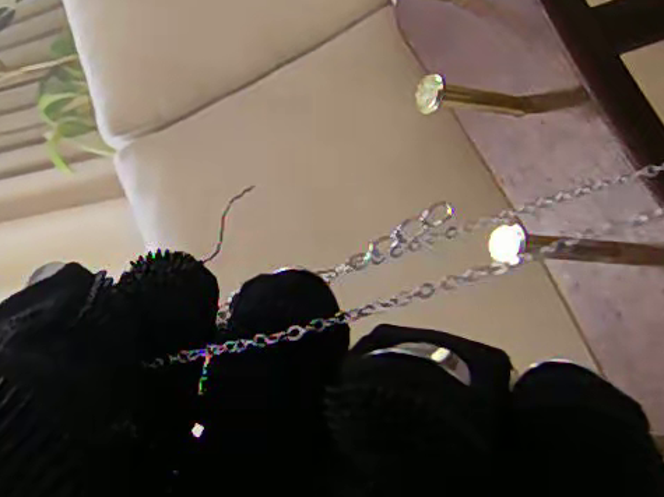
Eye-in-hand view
* **depth to pixel (352, 74):** 51.2 centimeters
* **pixel (24, 134) observed depth:** 46.2 centimeters
* **greater camera distance (pixel (366, 116), pixel (241, 395)):** pixel (366, 116)
* **pixel (501, 113) distance from viewpoint:** 21.5 centimeters
* **camera range to pixel (206, 196):** 44.1 centimeters
* **camera range to pixel (172, 161):** 45.7 centimeters
